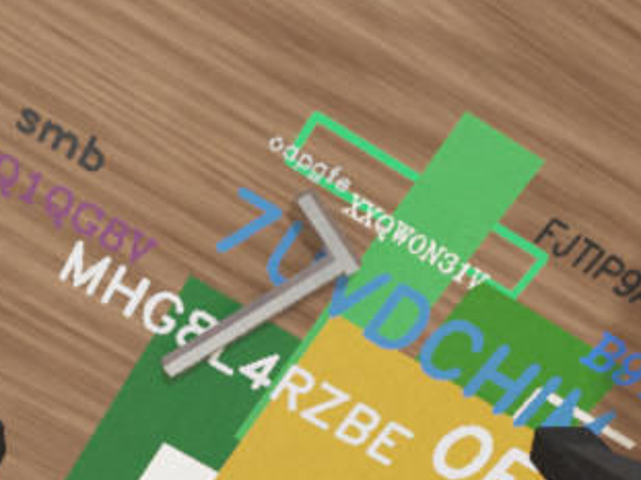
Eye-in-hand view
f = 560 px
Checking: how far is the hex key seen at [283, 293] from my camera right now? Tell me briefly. Approximately 7.1in.
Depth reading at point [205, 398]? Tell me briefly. Estimated at 7.7in.
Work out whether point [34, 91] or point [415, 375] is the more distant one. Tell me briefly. Point [415, 375] is further away.
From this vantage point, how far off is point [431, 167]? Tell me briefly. 7.1in or so.
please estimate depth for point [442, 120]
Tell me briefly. It's about 7.0in away.
